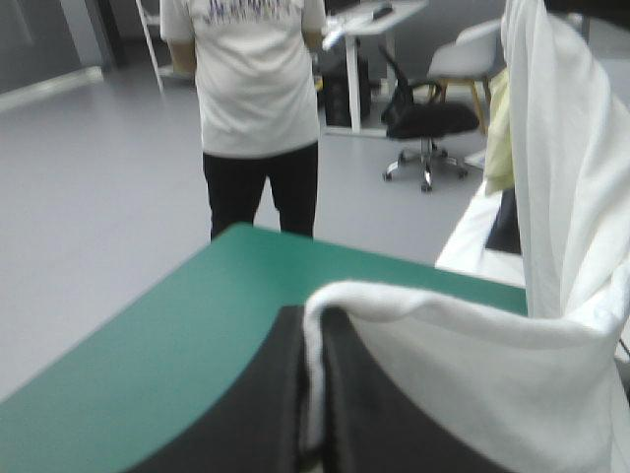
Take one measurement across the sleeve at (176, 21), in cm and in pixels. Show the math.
Real size ≈ 8.5 cm
Endpoints: (160, 21), (191, 21)
Size in pixels = 191 - 160 = 31 px
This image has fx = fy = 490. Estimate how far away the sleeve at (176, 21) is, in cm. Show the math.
Depth = focal length × real size / size in pixels = 490 × 8.5 / 31 = 134.4 cm
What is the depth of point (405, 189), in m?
3.12
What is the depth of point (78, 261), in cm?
254.1
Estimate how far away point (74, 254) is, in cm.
260.4
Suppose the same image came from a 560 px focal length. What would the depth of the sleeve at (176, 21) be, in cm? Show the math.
Depth = focal length × real size / size in pixels = 560 × 8.5 / 31 = 153.5 cm
